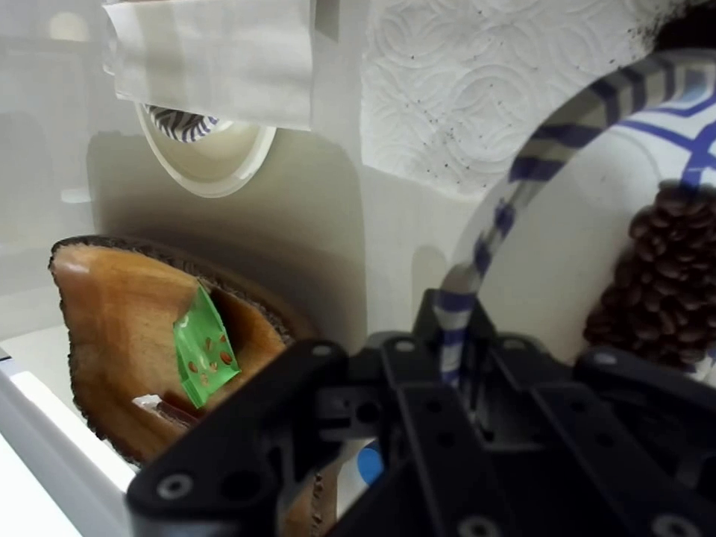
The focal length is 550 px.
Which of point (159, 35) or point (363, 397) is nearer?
point (363, 397)

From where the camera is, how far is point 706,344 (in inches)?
9.17

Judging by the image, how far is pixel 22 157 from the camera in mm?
803

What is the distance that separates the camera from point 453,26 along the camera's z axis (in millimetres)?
306

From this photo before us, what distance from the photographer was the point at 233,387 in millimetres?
511

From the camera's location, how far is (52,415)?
3.398 ft

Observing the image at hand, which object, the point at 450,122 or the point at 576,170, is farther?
the point at 450,122

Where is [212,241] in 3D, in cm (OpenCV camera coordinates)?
(-13.6, -2.6, 51.0)

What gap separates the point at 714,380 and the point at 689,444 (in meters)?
0.18

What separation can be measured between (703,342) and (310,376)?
19.6cm

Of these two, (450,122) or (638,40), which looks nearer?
(638,40)

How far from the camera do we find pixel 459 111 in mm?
315

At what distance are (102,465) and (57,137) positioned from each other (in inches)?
21.88

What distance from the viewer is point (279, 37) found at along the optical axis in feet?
1.14

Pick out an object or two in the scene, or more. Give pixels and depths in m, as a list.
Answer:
- white bowl (550,254): 0.298 m
- towel (449,96): 0.317 m

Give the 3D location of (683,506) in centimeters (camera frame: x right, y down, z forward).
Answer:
(4.2, 3.1, 7.2)

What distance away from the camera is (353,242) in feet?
1.29

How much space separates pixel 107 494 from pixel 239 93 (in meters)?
0.77
